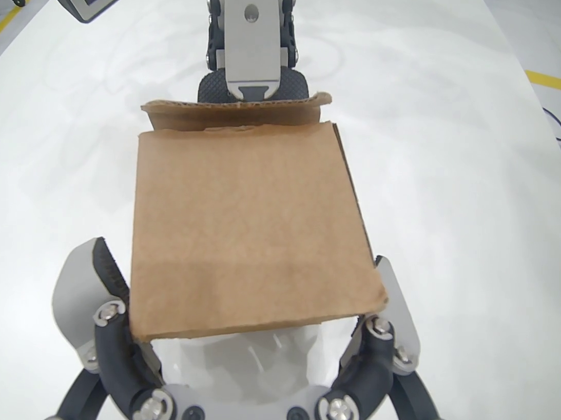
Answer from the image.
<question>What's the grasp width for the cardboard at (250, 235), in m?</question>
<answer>0.082</answer>
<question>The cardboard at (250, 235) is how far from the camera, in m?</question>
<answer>0.084</answer>
